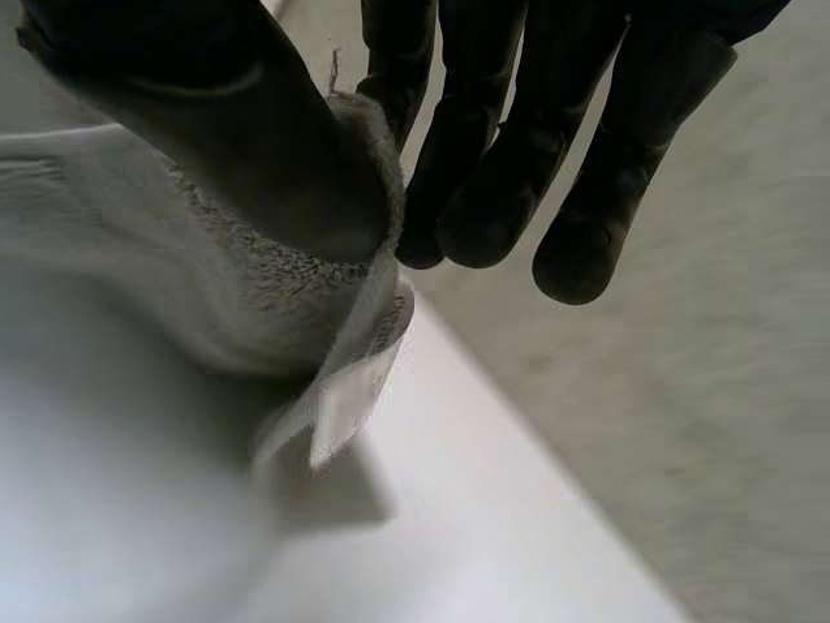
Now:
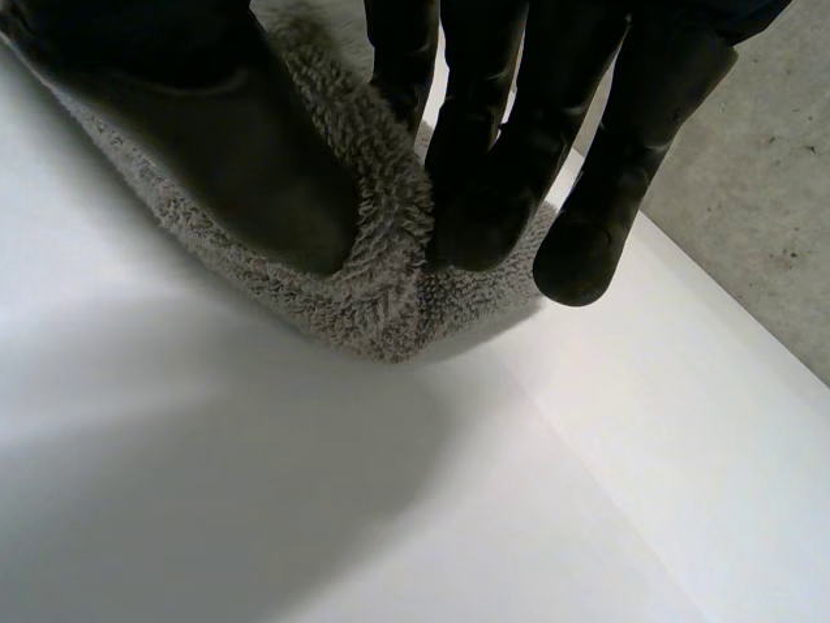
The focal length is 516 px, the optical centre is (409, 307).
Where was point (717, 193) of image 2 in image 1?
[486, 303]
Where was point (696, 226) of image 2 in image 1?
[472, 330]
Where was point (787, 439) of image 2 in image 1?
[476, 537]
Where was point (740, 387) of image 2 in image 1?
[446, 489]
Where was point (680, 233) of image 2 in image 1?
[461, 336]
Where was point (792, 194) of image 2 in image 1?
[538, 309]
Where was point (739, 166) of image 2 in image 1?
[501, 281]
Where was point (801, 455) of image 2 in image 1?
[484, 551]
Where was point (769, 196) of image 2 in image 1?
[522, 309]
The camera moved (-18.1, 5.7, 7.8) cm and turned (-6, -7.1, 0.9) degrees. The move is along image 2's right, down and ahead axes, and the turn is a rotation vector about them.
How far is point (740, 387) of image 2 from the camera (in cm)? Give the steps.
Same point in image 1: (446, 489)
Lens distortion: small
With the camera's turn undone = (446, 489) rotated by (6, 7.1, -0.9) degrees = (511, 432)
Shift in x = 511 - 740 = -229 px
Pixels from centre = 511 - 409 = 102 px
Depth = (focal length * move right - pixels from centre * move ahead) / shift = (516 * (-18.1) - 102 * 7.8) / (-229) = (-9339.6 - 795.6) / (-229) = -10135.2 / (-229) = 44.3 cm
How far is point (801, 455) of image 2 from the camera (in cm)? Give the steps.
Same point in image 1: (484, 551)
Lens distortion: small
With the camera's turn undone = (484, 551) rotated by (6, 7.1, -0.9) degrees = (550, 491)
Shift in x = 550 - 801 = -251 px
Pixels from centre = 550 - 409 = 141 px
Depth = (focal length * move right - pixels from centre * move ahead) / shift = (516 * (-18.1) - 141 * 7.8) / (-251) = (-9339.6 - 1099.8) / (-251) = -10439.4 / (-251) = 41.6 cm
